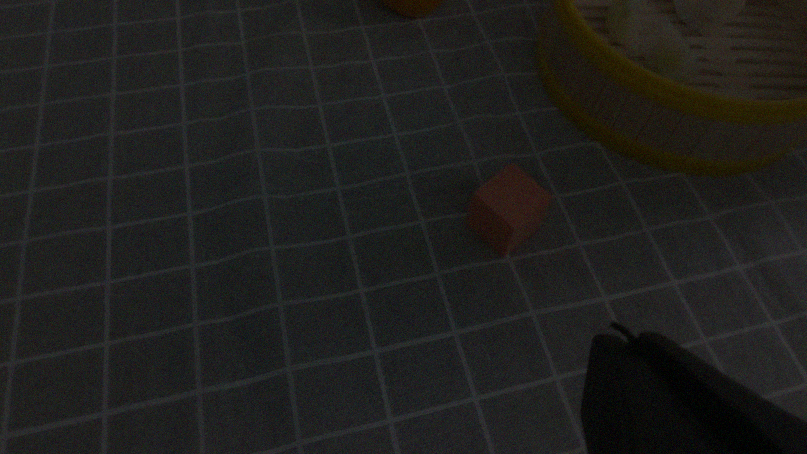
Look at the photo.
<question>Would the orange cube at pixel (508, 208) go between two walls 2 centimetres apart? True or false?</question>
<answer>false</answer>
